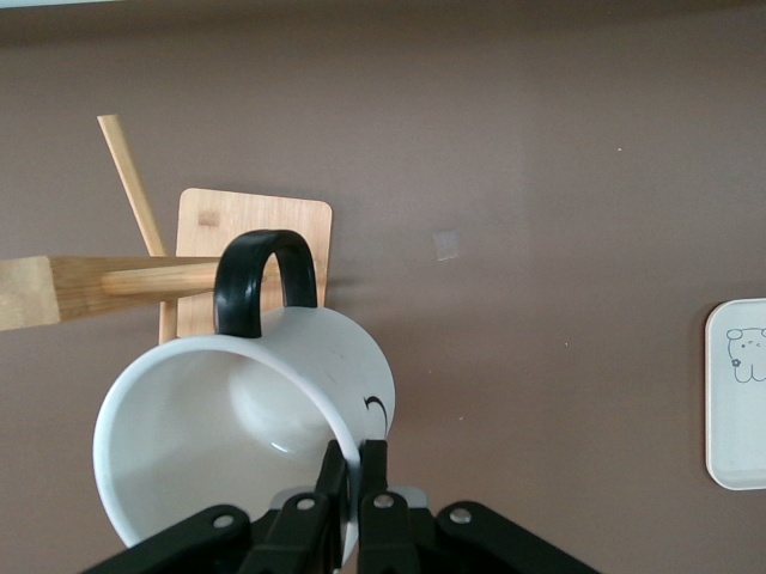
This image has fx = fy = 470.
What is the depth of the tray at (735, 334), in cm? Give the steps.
Actual span ≈ 21.7 cm
Opposite edges: (736, 300), (736, 489)
Apparent span = 489 − 300 = 189 px
Distance from the camera = focal length × actual span / apparent span = 470 × 21.7 / 189 = 54.0 cm
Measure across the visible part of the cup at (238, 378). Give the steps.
Actual span ≈ 10.3 cm
Opposite edges: (102, 407), (379, 350)
Apparent span = √((379 − 102)² + (407 − 350)²) = 283 px
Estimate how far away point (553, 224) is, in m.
0.505
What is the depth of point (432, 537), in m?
0.109
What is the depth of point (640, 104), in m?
0.498
